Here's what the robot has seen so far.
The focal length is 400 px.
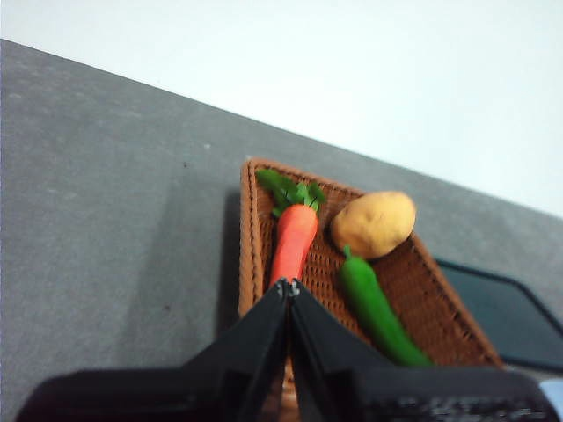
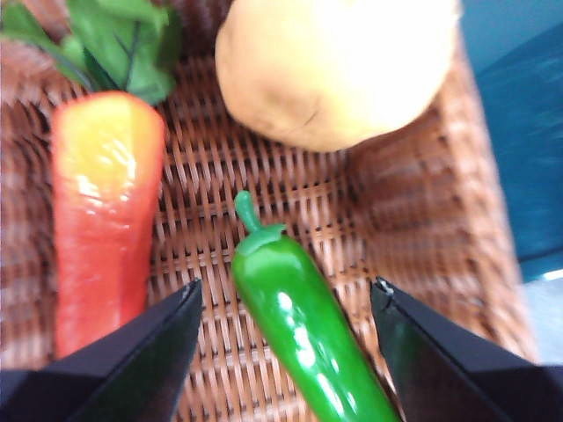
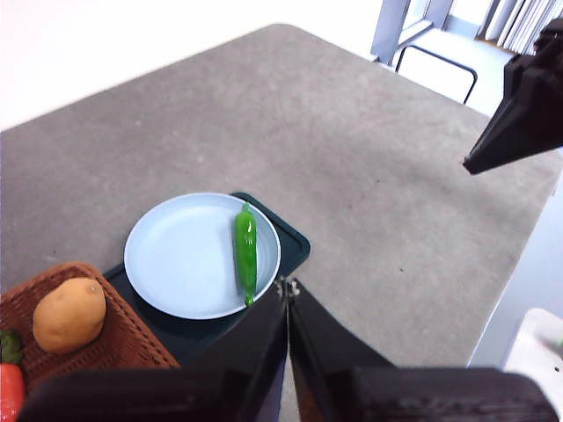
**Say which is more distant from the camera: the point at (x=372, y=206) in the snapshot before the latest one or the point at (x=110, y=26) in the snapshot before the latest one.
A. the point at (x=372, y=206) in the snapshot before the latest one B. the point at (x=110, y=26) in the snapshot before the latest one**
A. the point at (x=372, y=206) in the snapshot before the latest one

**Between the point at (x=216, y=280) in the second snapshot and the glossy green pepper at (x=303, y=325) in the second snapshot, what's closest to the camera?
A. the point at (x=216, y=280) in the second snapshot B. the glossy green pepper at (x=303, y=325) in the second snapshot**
B. the glossy green pepper at (x=303, y=325) in the second snapshot

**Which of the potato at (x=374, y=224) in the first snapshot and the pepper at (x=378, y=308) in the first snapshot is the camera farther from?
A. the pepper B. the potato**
B. the potato

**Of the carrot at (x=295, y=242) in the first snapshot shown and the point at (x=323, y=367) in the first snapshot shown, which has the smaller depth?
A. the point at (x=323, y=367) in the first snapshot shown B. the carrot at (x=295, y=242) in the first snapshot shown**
A. the point at (x=323, y=367) in the first snapshot shown

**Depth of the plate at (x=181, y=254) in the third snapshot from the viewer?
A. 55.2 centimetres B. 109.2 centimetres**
A. 55.2 centimetres

